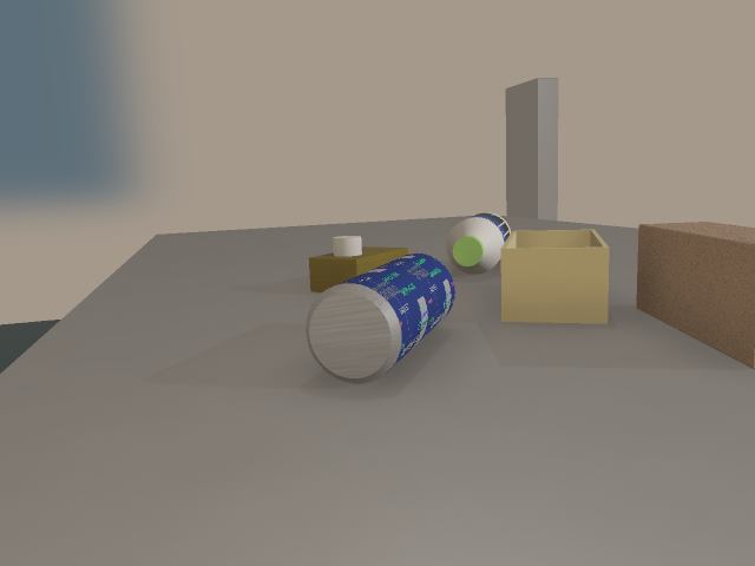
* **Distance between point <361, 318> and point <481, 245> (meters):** 0.33
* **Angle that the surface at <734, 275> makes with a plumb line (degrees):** 0
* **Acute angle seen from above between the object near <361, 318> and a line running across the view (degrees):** 71
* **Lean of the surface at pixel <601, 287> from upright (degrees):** 0
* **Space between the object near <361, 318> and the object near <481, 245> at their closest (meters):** 0.19
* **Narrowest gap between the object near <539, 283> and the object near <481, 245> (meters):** 0.04
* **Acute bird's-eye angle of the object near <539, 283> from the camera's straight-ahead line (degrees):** 16
